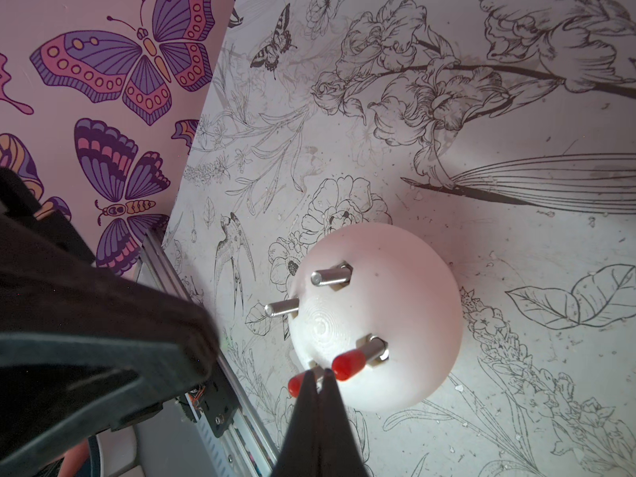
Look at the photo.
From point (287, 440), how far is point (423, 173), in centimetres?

21.9 cm or so.

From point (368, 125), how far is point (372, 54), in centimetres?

6.8 cm or so.

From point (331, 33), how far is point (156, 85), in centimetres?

34.1 cm or so.

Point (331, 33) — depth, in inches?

Around 11.9 in.

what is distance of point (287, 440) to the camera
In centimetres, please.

Its depth is about 6.7 cm.

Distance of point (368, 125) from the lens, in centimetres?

It's 26.9 cm away.

